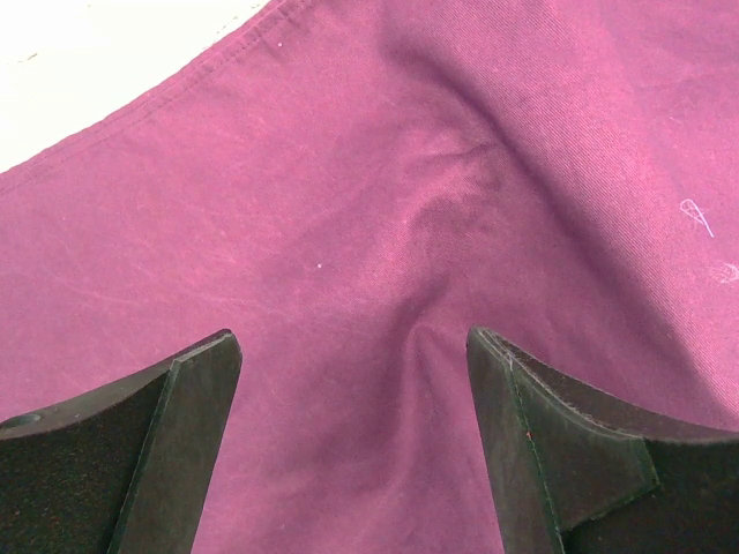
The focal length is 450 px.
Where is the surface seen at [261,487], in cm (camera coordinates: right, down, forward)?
(-5.3, 9.7, 21.3)

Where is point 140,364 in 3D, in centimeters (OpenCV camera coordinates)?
(-12.1, 4.2, 23.2)

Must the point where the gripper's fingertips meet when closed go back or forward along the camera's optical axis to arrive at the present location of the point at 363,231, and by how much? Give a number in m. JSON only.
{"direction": "forward", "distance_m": 0.055}

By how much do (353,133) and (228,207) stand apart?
0.07 meters

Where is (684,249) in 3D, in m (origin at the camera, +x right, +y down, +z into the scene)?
(0.109, -0.012, 0.157)

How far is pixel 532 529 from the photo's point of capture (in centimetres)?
9.1

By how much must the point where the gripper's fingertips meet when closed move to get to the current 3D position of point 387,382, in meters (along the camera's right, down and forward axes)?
(0.013, 0.027, 0.060)

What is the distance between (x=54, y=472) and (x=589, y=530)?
80 millimetres

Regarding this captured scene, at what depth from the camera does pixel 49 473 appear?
61 mm

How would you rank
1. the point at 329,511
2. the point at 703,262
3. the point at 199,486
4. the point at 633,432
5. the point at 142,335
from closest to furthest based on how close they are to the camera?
1. the point at 633,432
2. the point at 199,486
3. the point at 703,262
4. the point at 329,511
5. the point at 142,335

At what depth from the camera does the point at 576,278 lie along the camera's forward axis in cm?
19.1

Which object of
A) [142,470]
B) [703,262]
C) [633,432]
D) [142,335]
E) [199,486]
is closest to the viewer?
[633,432]

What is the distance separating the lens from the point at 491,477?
0.12 metres

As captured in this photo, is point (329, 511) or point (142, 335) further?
point (142, 335)

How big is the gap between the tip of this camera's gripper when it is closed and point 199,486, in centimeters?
6.1

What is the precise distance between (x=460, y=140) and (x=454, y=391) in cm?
11.3

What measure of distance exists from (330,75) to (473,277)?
0.395ft

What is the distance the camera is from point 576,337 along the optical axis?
0.639ft

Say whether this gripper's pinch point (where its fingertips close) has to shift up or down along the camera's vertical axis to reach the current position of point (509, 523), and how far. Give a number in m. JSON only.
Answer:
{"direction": "down", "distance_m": 0.039}

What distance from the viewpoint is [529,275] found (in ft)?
0.67

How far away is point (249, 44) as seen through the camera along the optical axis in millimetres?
223

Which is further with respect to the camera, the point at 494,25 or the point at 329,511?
the point at 329,511

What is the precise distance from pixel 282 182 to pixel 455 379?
0.13m

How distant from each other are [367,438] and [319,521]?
0.05 meters

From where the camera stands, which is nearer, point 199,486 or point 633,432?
point 633,432

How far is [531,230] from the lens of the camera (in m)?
0.20

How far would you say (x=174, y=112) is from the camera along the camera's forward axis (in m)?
0.23
